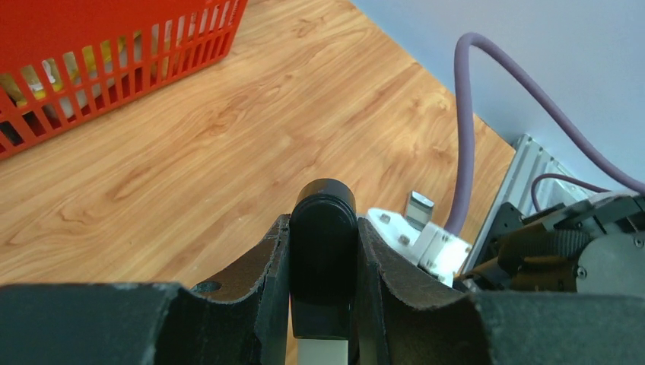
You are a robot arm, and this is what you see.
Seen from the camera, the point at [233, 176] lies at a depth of 15.1 inches.
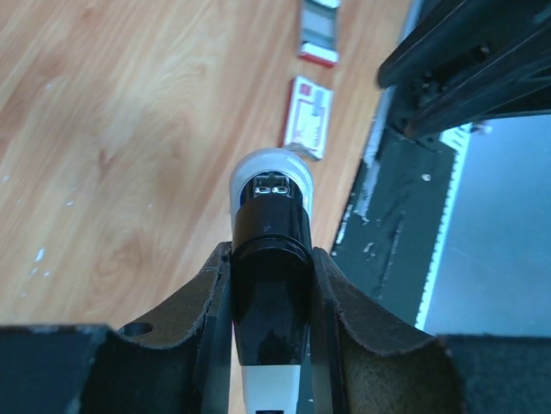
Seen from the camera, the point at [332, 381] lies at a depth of 3.2 inches.
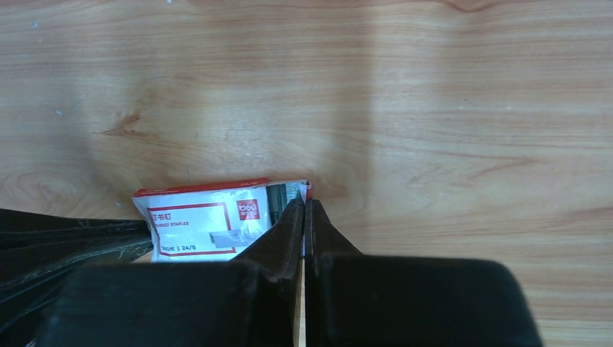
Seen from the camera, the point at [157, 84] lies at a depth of 5.7 inches.
